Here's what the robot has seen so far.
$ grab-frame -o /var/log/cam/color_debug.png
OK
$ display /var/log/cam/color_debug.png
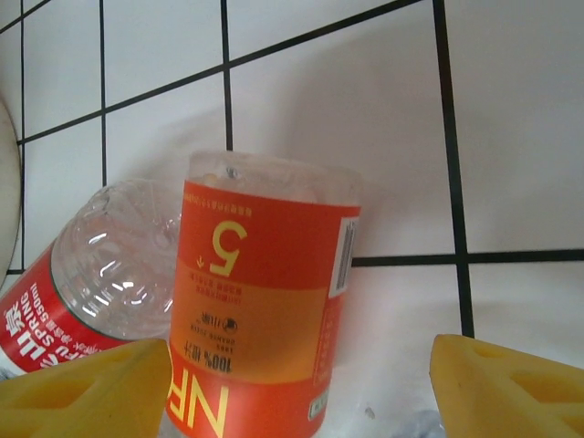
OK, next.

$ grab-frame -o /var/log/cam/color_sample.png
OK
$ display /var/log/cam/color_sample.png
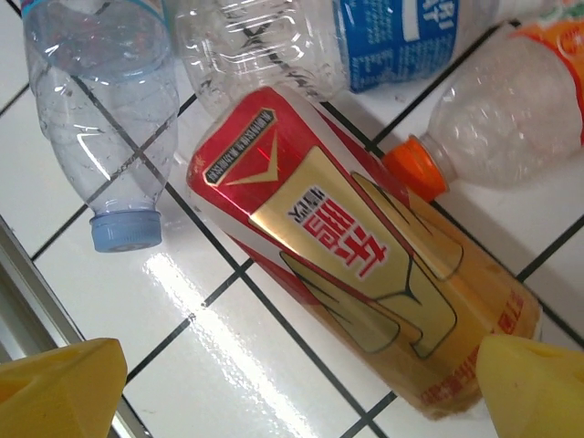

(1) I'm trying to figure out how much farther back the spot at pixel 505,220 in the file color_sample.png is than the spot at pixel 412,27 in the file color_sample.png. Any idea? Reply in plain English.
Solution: The depth offset of the spot at pixel 505,220 in the file color_sample.png relative to the spot at pixel 412,27 in the file color_sample.png is 36 mm.
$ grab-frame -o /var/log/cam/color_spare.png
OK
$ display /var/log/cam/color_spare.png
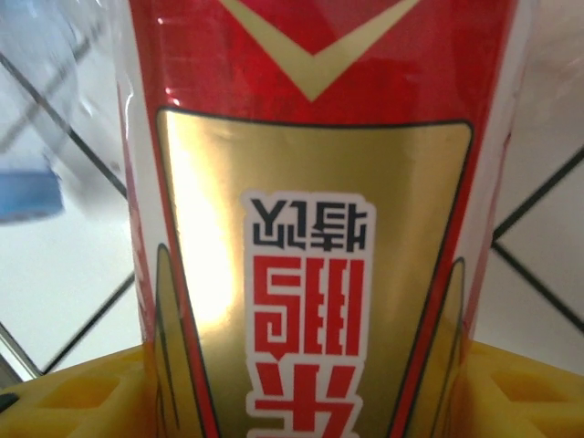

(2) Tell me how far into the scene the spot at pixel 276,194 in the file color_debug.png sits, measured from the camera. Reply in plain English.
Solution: The camera is separated from the spot at pixel 276,194 in the file color_debug.png by 94 mm.
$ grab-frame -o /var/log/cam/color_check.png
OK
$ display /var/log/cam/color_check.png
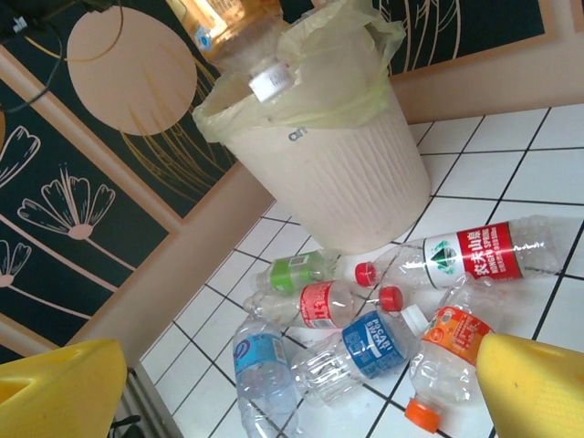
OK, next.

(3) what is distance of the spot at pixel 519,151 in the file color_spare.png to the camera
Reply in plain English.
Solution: Along the camera's viewing axis, the spot at pixel 519,151 in the file color_spare.png is 144 mm out.
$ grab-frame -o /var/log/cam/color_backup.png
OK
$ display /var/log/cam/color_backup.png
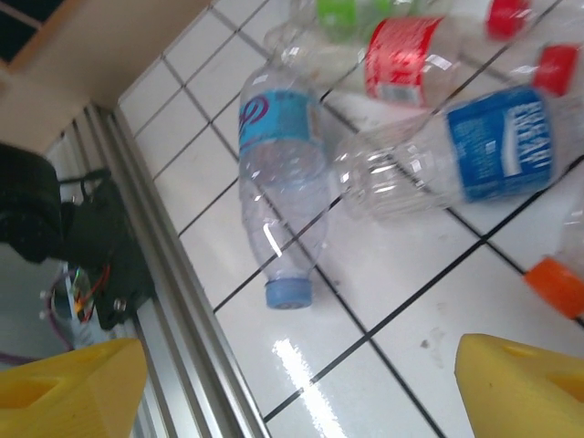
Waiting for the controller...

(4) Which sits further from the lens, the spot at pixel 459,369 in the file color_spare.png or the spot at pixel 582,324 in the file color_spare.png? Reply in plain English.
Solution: When the spot at pixel 582,324 in the file color_spare.png and the spot at pixel 459,369 in the file color_spare.png are compared by camera distance, the farther is the spot at pixel 582,324 in the file color_spare.png.
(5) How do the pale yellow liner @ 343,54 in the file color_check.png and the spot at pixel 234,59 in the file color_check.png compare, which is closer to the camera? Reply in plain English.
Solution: Of the two, the pale yellow liner @ 343,54 in the file color_check.png and the spot at pixel 234,59 in the file color_check.png, the one nearest the camera is the spot at pixel 234,59 in the file color_check.png.
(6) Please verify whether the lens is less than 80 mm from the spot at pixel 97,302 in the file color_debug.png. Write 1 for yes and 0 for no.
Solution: 0
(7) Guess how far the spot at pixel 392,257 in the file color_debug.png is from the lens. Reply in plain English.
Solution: The spot at pixel 392,257 in the file color_debug.png lies at roughly 138 mm from the camera.
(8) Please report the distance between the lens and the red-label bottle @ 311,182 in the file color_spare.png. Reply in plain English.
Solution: The estimated depth of the red-label bottle @ 311,182 in the file color_spare.png from the camera is 51 mm.
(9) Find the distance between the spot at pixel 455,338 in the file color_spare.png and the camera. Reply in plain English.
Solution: The camera sees the spot at pixel 455,338 in the file color_spare.png at a depth of 60 mm.
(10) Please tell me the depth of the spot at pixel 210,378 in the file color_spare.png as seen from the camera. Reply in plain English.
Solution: From where the picture was taken, the spot at pixel 210,378 in the file color_spare.png is about 57 mm away.
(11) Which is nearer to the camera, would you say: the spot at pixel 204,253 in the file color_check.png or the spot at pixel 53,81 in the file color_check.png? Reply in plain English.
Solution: Of the spot at pixel 204,253 in the file color_check.png and the spot at pixel 53,81 in the file color_check.png, the camera is closer to the spot at pixel 53,81 in the file color_check.png.
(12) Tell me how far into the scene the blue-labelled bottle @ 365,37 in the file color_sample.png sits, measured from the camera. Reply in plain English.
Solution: From where the picture was taken, the blue-labelled bottle @ 365,37 in the file color_sample.png is about 145 mm away.
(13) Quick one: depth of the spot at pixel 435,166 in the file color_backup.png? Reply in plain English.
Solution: Along the camera's viewing axis, the spot at pixel 435,166 in the file color_backup.png is 211 mm out.
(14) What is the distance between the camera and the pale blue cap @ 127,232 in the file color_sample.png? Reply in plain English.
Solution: In camera coordinates, the pale blue cap @ 127,232 in the file color_sample.png has a depth of 169 mm.
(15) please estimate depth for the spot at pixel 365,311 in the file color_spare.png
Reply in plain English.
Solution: From where the picture was taken, the spot at pixel 365,311 in the file color_spare.png is about 55 mm away.
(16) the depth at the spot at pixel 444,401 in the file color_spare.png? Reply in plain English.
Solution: The camera sees the spot at pixel 444,401 in the file color_spare.png at a depth of 61 mm.
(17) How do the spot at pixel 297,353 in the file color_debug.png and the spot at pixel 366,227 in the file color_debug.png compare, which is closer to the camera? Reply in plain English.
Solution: In the depth comparison of the spot at pixel 297,353 in the file color_debug.png and the spot at pixel 366,227 in the file color_debug.png, the closer one is the spot at pixel 297,353 in the file color_debug.png.
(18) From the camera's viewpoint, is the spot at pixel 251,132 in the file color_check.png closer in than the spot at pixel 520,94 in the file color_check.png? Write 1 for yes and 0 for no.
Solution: 1
